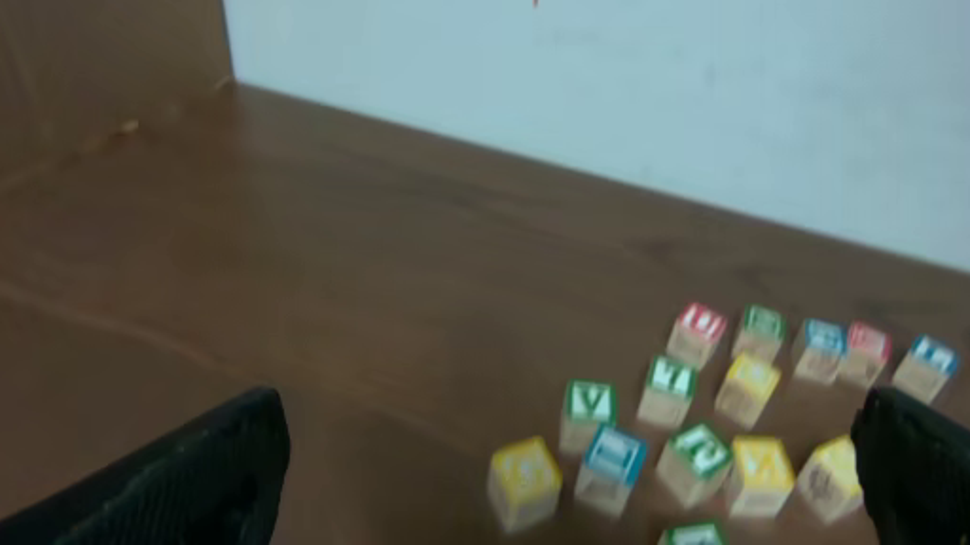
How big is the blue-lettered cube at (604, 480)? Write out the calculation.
Actual span ≈ 4.3 cm
Edges: (593, 505), (626, 435)
Span in pixels = √((626 - 593)² + (505 - 435)²) = 77 px
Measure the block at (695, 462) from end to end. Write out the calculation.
Actual span ≈ 4.1 cm
Edges: (670, 488), (719, 439)
Span in pixels = √((719 - 670)² + (488 - 439)²) = 69 px
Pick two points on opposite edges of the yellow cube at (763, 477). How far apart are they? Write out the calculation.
Actual span ≈ 3.6 cm
Edges: (732, 475), (795, 479)
Span in pixels = √((795 - 732)² + (479 - 475)²) = 63 px
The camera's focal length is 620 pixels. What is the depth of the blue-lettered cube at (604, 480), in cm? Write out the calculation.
Depth = focal length × actual span / span in pixels = 620 × 4.3 / 77 = 34.6 cm
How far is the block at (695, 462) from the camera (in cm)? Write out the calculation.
Depth = focal length × actual span / span in pixels = 620 × 4.1 / 69 = 36.8 cm
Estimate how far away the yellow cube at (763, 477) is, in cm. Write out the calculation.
Depth = focal length × actual span / span in pixels = 620 × 3.6 / 63 = 35.4 cm
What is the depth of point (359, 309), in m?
0.450
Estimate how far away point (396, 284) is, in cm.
47.6
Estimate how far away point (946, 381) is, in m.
0.478
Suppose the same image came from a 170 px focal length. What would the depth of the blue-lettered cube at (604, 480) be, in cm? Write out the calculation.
Depth = focal length × actual span / span in pixels = 170 × 4.3 / 77 = 9.5 cm
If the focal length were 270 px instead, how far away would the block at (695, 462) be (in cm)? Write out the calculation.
Depth = focal length × actual span / span in pixels = 270 × 4.1 / 69 = 16.0 cm
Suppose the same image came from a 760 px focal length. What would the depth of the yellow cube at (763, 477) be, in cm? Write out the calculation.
Depth = focal length × actual span / span in pixels = 760 × 3.6 / 63 = 43.4 cm
